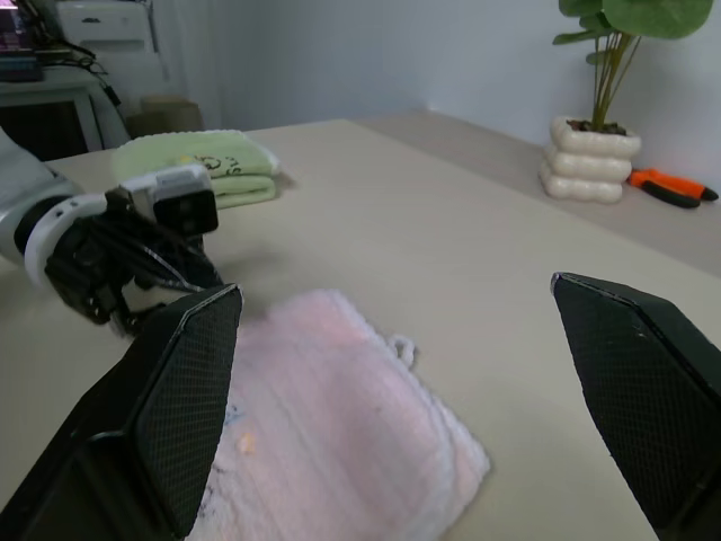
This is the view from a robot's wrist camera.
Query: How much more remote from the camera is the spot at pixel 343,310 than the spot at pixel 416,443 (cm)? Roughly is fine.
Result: 9 centimetres.
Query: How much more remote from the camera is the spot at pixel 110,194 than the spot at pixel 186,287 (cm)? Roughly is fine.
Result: 4 centimetres.
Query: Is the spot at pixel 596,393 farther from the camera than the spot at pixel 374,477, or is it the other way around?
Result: The spot at pixel 374,477.
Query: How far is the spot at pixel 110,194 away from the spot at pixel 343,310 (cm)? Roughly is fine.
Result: 17 centimetres.
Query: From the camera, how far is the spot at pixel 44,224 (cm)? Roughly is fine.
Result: 24 centimetres.
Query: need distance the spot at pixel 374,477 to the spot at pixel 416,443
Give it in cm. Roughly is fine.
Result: 3 centimetres.
